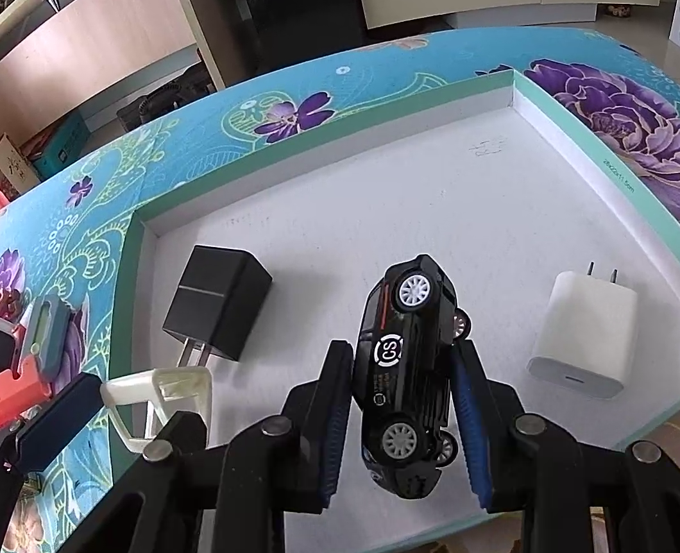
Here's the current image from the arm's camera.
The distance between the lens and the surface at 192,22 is 75 centimeters.
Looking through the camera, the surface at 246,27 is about 126 centimeters away.
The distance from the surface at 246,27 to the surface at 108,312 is 142 centimeters.
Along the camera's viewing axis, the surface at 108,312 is 25 centimeters out.
